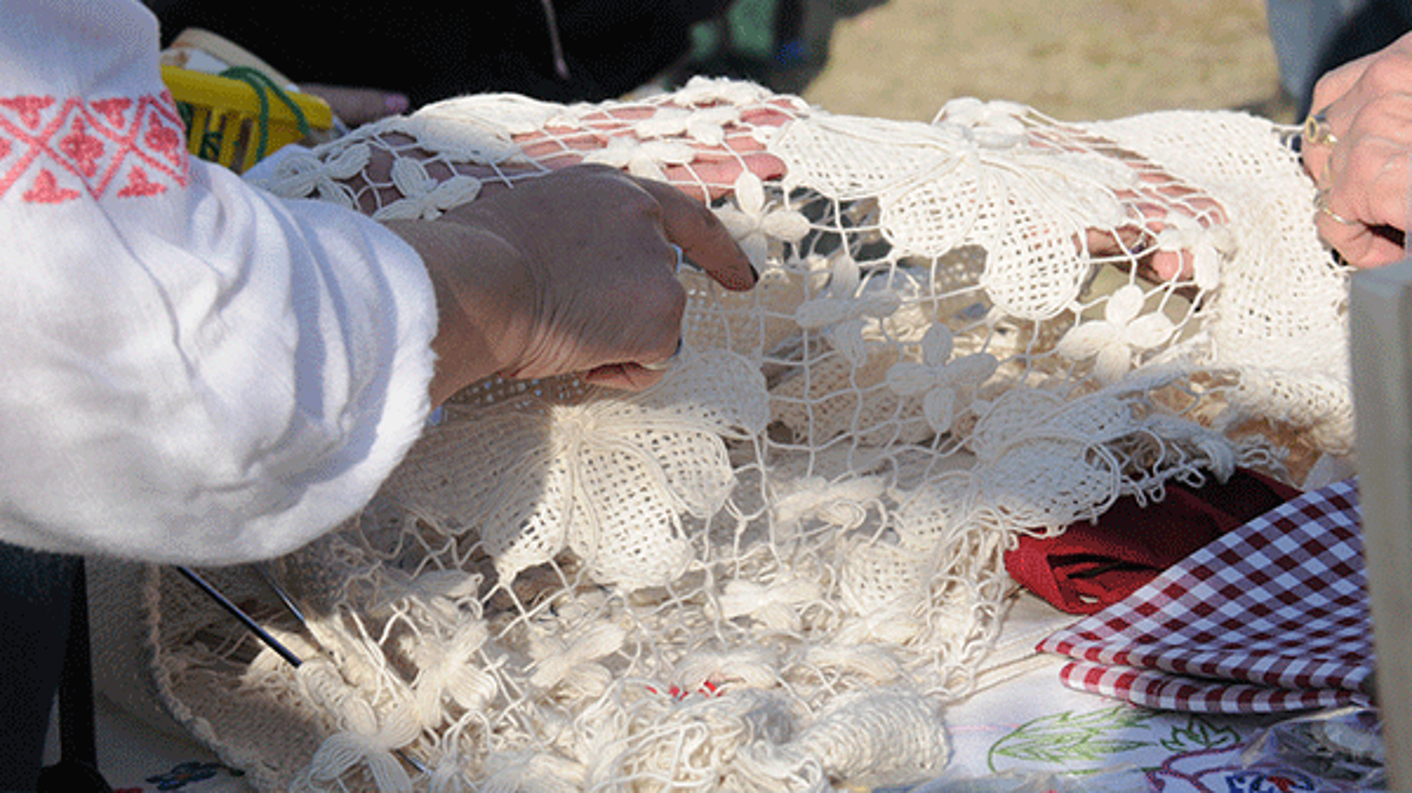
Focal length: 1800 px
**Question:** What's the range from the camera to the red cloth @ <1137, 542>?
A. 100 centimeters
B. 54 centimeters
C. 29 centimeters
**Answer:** A

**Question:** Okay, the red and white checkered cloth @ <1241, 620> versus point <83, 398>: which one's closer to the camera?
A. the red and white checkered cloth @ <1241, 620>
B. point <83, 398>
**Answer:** B

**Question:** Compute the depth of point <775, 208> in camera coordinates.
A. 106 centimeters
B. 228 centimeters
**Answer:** A

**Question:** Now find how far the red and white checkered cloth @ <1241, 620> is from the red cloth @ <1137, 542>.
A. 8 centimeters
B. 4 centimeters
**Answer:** A

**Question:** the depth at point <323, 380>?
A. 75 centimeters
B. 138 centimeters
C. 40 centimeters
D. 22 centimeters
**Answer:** A

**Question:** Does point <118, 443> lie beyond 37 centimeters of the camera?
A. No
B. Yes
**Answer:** B

